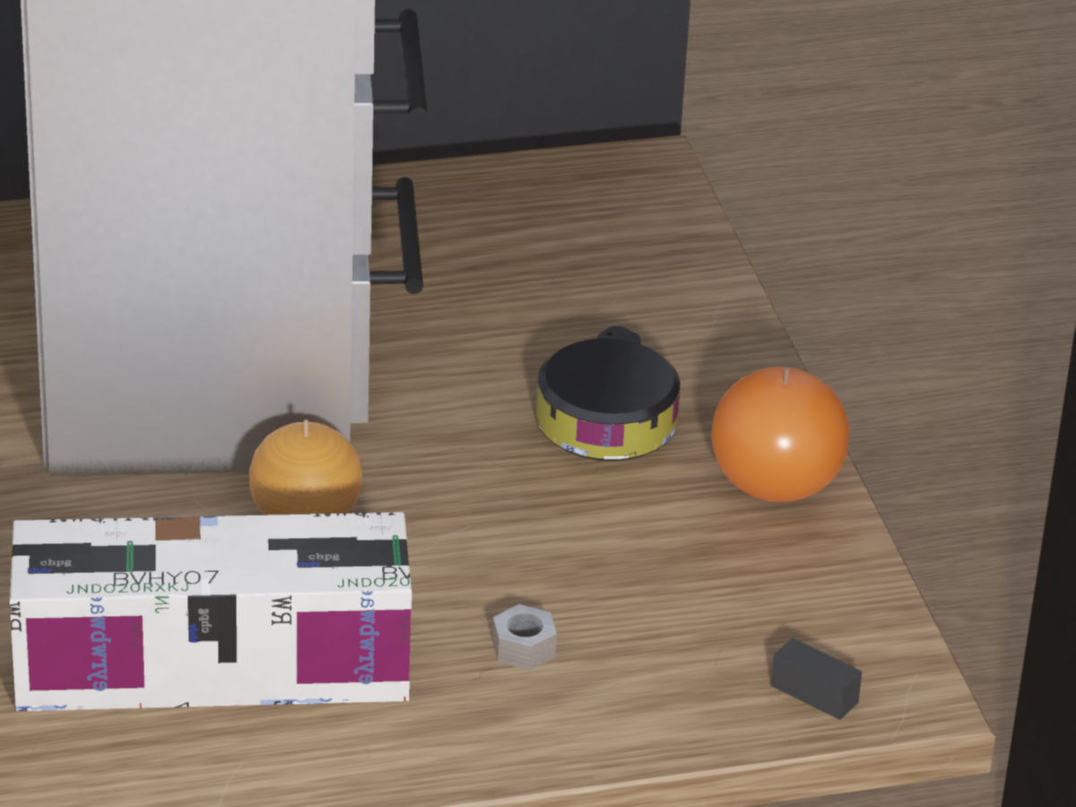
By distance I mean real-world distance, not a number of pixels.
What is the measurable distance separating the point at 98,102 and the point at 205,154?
0.220 ft

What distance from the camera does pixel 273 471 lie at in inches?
81.36

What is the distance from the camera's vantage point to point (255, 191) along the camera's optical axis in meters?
2.030

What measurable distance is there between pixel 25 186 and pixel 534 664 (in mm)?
600

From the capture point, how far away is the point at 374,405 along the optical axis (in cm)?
220.3

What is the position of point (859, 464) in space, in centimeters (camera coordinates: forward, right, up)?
(341.2, 30.0, -5.6)

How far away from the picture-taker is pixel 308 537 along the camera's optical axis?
1.973 metres

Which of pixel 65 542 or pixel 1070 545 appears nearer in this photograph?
pixel 65 542

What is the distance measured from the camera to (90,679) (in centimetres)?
195.6

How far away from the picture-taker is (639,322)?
7.497ft

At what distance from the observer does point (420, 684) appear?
6.552 feet

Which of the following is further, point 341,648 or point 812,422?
point 812,422

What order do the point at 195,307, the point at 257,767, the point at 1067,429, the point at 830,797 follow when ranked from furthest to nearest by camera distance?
the point at 830,797
the point at 1067,429
the point at 195,307
the point at 257,767

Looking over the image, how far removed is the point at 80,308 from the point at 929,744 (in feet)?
1.751

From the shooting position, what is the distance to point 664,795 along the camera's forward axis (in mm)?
1951

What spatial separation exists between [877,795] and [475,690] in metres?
1.107

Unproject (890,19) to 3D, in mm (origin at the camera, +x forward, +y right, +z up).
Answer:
(4083, 393, 428)

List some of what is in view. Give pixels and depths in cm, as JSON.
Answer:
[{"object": "nut", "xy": [524, 637], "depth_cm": 203.3}, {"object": "box", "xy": [210, 611], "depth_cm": 193.6}]
